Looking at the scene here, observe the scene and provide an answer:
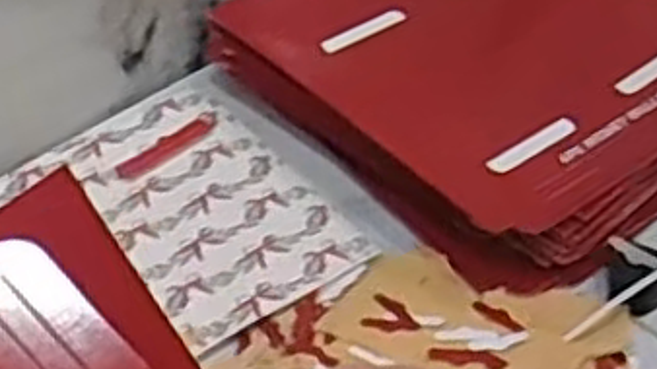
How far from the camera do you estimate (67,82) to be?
679mm

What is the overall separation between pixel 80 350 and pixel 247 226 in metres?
0.314

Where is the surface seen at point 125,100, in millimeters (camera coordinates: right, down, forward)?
(-122, -51, 723)

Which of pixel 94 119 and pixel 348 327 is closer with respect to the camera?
pixel 348 327

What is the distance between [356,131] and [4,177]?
202 millimetres

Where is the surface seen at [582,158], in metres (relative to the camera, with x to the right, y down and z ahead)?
(0.128, -0.013, 0.602)

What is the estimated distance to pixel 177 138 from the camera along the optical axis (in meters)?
0.682

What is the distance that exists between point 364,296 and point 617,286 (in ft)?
0.412

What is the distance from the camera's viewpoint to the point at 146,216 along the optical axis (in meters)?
0.641

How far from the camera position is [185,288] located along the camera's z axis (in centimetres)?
60.0

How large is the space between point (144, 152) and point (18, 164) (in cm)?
7.1

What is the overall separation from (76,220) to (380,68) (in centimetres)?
33.8

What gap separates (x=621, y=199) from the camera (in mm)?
589

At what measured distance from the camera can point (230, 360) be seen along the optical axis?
56.3cm

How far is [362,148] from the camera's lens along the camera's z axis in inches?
25.05

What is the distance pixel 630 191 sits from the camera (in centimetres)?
59.6

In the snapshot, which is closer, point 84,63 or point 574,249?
point 574,249

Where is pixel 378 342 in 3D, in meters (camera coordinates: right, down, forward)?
(0.024, 0.075, 0.567)

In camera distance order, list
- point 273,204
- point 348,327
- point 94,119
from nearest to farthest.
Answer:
point 348,327
point 273,204
point 94,119

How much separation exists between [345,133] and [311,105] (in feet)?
0.103

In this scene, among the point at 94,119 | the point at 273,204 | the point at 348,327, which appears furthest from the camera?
the point at 94,119
